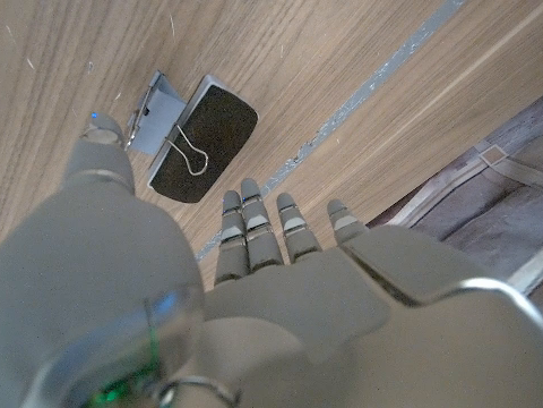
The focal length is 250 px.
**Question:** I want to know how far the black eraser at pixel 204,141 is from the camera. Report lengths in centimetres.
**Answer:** 20.9

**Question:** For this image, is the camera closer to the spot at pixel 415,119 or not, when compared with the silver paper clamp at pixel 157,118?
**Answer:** no

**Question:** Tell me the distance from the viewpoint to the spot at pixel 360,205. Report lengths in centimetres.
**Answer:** 45.0

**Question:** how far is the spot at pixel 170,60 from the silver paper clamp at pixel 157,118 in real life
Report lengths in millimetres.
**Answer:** 42

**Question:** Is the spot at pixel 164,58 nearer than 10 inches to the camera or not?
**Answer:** yes

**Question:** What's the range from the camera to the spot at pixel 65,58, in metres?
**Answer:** 0.157

